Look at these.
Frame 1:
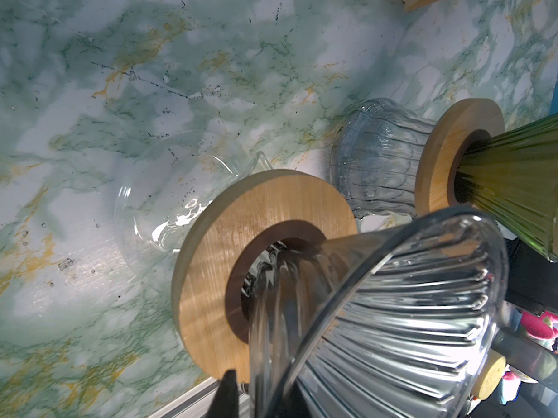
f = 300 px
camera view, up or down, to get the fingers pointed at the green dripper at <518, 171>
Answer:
Up.
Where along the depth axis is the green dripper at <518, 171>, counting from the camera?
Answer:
18.6 centimeters.
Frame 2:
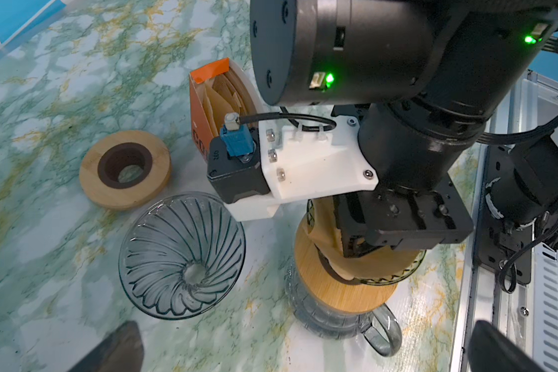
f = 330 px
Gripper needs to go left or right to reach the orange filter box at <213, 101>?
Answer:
Left.
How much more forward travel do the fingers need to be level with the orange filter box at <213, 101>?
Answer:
29.8 centimeters.
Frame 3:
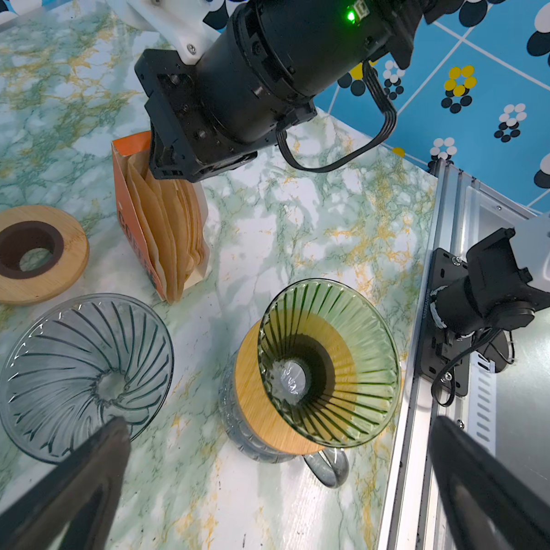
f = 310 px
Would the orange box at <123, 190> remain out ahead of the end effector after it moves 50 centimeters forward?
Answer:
No.
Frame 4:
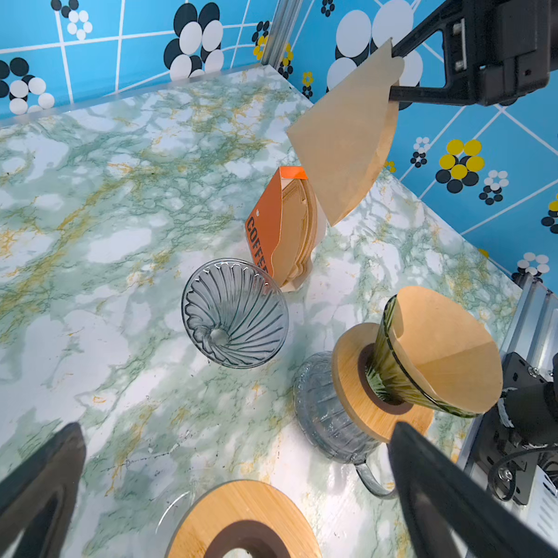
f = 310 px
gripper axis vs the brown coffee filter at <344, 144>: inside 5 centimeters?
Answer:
No.
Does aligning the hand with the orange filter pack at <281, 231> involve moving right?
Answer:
Yes.
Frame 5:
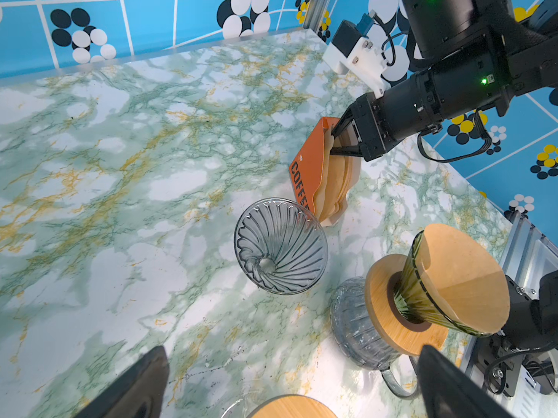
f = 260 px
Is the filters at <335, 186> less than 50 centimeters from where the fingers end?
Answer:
Yes.
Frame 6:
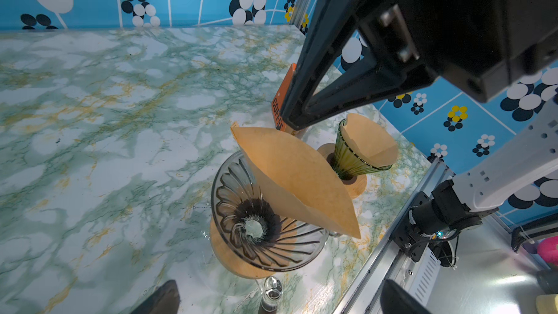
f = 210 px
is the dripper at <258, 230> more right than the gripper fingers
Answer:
No.
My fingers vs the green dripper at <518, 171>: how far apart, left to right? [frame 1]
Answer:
Right: 16.2 centimeters.
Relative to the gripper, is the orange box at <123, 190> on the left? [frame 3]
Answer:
Yes.
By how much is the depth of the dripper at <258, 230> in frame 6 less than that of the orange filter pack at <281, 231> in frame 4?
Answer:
13.8 centimeters.
